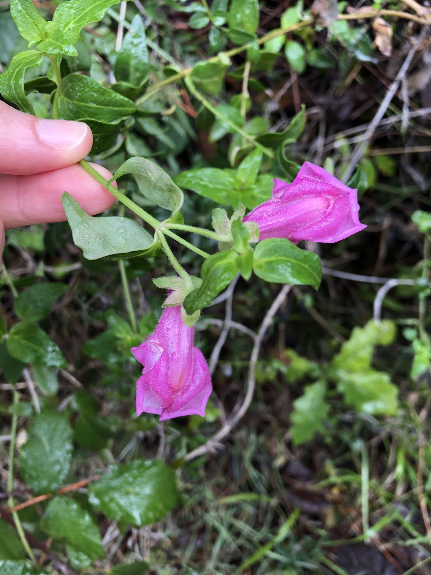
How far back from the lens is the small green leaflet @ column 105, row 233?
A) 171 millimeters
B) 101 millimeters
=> A)
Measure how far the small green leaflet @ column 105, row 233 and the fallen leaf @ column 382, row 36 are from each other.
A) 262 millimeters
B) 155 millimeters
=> B)
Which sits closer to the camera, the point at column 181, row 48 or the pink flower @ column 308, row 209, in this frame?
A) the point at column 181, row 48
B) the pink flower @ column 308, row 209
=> B)
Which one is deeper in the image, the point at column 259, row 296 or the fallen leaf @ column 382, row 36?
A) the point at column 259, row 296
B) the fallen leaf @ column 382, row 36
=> A)
